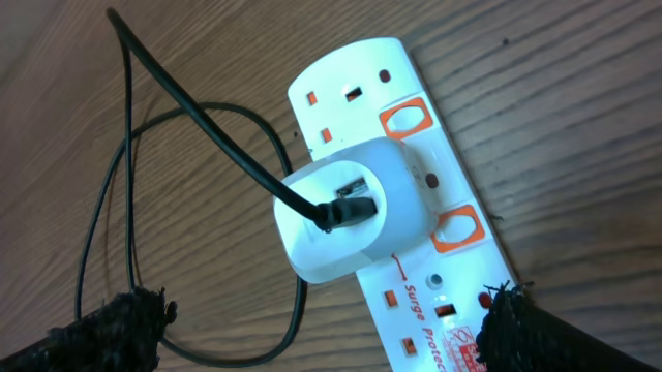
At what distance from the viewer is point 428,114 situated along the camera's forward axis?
15.4 centimetres

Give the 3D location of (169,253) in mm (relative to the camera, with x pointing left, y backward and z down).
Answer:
(131, -275, 57)

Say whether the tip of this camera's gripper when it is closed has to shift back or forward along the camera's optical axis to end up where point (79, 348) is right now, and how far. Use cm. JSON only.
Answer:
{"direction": "back", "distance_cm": 3.2}

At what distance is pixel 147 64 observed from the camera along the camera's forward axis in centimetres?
11.6

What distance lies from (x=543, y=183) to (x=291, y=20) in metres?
0.17

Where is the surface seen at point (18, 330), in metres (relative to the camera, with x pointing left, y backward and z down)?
(0.390, -0.420, 0.184)

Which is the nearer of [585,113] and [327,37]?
[585,113]

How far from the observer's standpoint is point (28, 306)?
0.41 metres

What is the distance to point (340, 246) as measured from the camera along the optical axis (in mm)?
132

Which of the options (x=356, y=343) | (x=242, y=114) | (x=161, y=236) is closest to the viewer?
(x=356, y=343)

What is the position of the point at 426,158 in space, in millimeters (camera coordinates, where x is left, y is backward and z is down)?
(-44, -151, -12)

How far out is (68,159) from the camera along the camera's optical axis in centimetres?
35.7

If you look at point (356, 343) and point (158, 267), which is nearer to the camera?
point (356, 343)

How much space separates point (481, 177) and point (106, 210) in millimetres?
331

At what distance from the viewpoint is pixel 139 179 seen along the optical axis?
295 millimetres

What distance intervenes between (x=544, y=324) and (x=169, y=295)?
27.7 centimetres

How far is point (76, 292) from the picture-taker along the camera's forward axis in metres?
0.34

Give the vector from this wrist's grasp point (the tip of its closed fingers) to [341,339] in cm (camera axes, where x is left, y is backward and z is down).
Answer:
(-0.8, -10.3, 5.7)

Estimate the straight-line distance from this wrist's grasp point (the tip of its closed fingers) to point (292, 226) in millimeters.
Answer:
57

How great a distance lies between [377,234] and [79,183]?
35.7cm

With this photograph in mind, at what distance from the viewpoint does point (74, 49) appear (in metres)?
0.35

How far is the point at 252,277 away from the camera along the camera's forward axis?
0.23 meters

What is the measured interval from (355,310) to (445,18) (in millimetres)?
165

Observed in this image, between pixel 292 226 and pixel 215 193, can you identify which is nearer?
pixel 292 226

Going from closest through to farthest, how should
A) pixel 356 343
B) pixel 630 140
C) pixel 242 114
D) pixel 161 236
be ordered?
1. pixel 630 140
2. pixel 356 343
3. pixel 242 114
4. pixel 161 236

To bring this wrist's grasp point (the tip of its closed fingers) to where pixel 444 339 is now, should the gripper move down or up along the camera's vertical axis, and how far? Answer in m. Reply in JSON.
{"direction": "down", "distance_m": 0.032}
